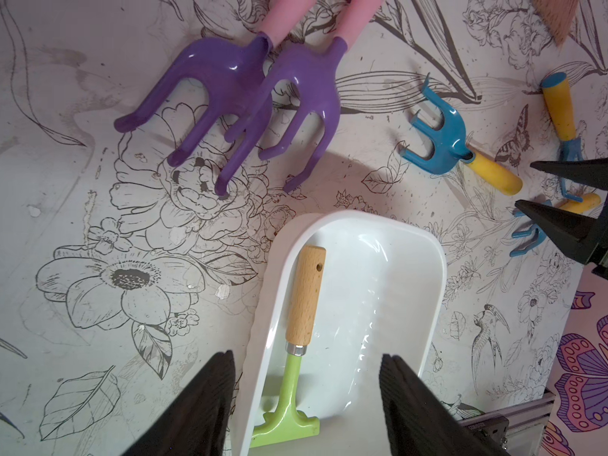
Measuring sideways from the yellow handle at column 484, row 167, which edge of the frame, left or right, could a ruler reach in the shortest distance?
1. right
2. left
Answer:
1
After a horizontal flip of this photo, the gripper would be on which side of the yellow handle at column 484, row 167: right or left?
1. left
2. right
Answer:
2
